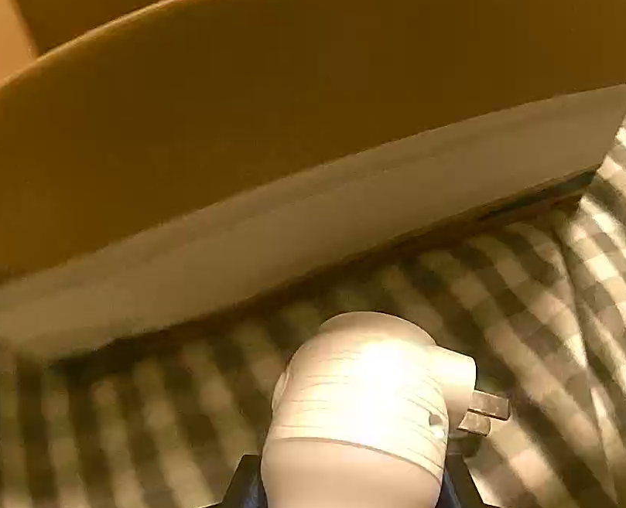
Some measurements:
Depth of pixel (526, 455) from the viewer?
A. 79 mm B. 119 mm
B. 119 mm
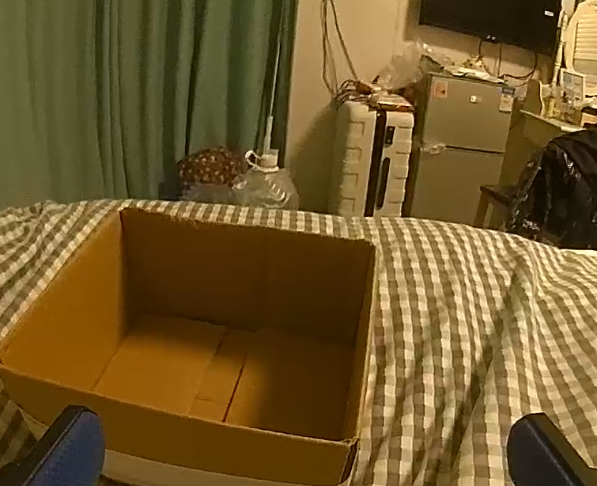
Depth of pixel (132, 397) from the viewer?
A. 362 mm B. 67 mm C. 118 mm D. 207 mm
A. 362 mm
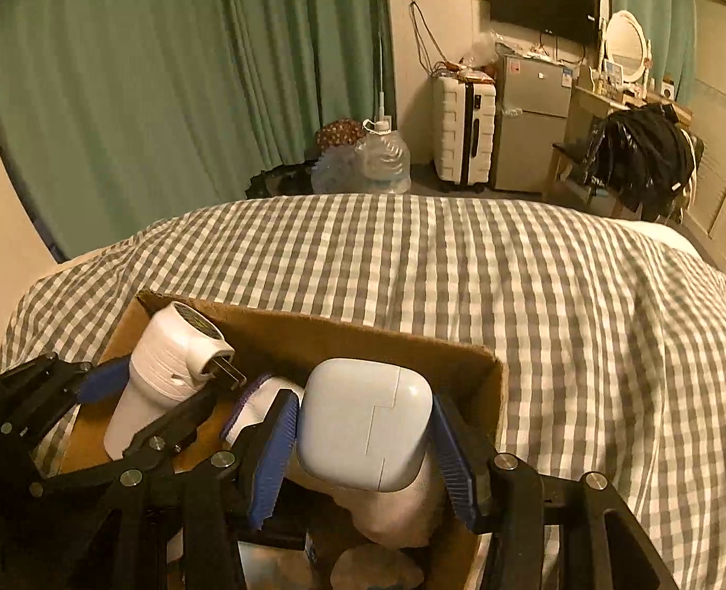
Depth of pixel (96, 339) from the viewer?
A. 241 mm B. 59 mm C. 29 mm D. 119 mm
A. 241 mm
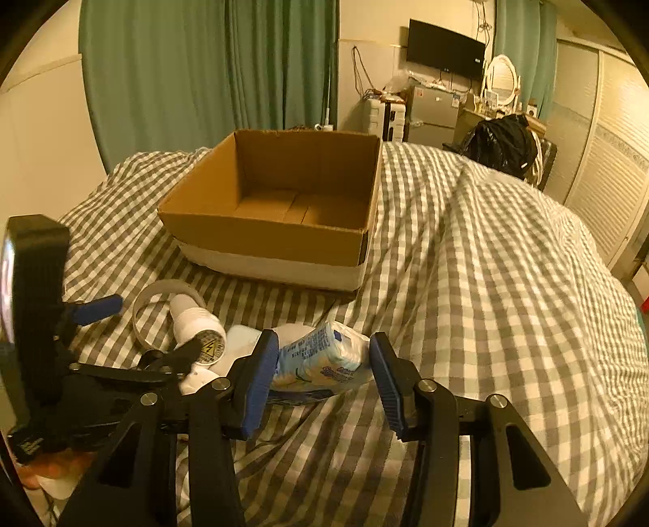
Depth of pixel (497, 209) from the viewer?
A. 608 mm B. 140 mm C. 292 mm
C. 292 mm
